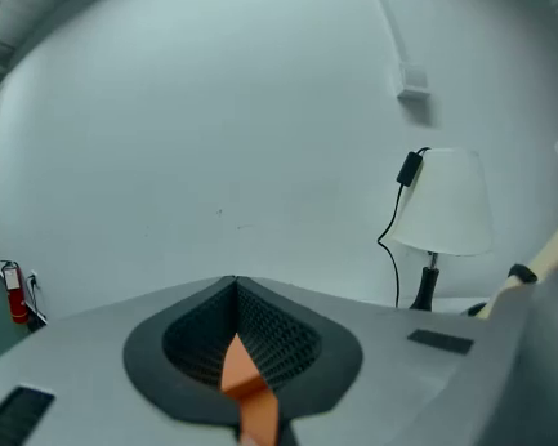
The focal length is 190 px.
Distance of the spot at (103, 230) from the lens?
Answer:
542 millimeters.
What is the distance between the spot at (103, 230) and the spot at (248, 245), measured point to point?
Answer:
548 millimeters.
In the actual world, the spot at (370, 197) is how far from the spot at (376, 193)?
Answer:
19 millimeters.
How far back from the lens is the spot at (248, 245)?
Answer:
514 millimeters.
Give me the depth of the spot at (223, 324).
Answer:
99 millimeters.
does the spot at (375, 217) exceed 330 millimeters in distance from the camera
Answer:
Yes.
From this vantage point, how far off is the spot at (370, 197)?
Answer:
479 millimeters.
